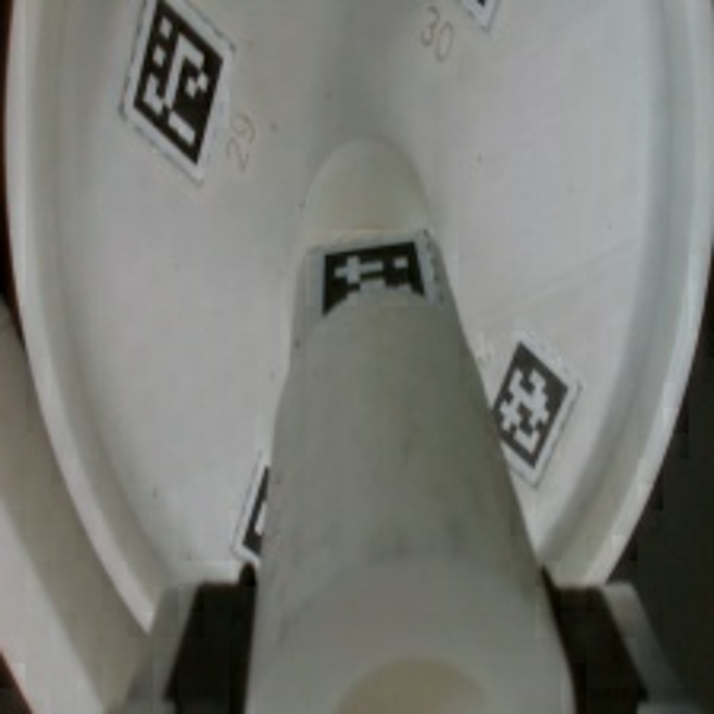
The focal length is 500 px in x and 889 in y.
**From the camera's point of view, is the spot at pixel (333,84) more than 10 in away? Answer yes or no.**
no

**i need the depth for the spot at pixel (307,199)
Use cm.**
15.7 cm from the camera.

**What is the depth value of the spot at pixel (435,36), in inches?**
Maybe 5.9 in.

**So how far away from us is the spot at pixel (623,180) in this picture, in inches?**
It's roughly 6.3 in from the lens.

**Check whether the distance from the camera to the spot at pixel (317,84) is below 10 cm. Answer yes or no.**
no

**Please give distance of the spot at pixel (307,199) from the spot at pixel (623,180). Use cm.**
approx 9.9 cm

